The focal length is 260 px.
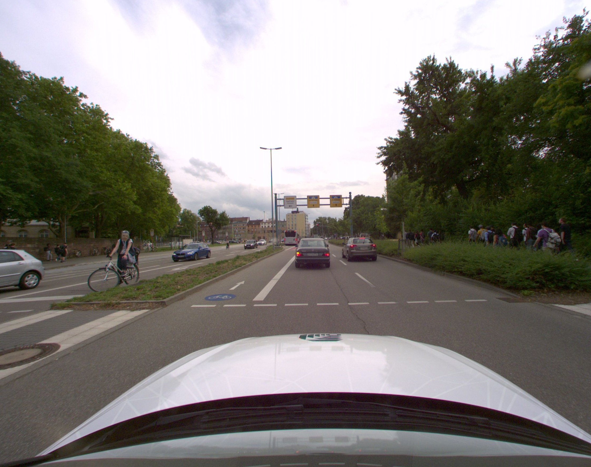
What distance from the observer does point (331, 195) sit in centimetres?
3680

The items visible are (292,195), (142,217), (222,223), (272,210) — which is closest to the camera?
(272,210)

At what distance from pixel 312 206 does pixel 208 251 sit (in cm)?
1698

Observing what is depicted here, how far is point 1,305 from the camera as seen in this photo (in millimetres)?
6946

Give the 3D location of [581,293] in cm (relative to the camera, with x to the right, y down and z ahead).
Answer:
(647, 135, 527)

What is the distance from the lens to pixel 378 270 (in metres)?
10.8

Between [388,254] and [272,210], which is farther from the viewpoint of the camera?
[272,210]

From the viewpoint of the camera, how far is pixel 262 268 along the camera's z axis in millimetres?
12291

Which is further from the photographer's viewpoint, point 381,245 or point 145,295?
point 381,245

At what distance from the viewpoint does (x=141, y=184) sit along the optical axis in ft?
108

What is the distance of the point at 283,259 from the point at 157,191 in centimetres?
2369

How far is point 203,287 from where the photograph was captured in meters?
7.92

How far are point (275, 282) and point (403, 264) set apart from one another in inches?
284

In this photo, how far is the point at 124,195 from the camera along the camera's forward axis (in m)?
27.9

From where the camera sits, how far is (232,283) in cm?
849

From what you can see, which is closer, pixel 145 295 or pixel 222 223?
pixel 145 295

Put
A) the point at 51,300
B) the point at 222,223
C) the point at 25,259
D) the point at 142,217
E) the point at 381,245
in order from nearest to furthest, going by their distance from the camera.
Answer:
1. the point at 51,300
2. the point at 25,259
3. the point at 381,245
4. the point at 142,217
5. the point at 222,223

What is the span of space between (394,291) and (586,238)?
1098 cm

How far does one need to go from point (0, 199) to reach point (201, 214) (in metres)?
53.0

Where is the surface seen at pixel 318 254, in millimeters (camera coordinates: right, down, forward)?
(1026, 895, 11116)

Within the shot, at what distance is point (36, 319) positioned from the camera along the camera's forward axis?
5.21 meters

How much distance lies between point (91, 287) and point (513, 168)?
20.2 metres

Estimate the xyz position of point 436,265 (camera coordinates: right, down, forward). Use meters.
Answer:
(5.59, 1.26, 9.69)
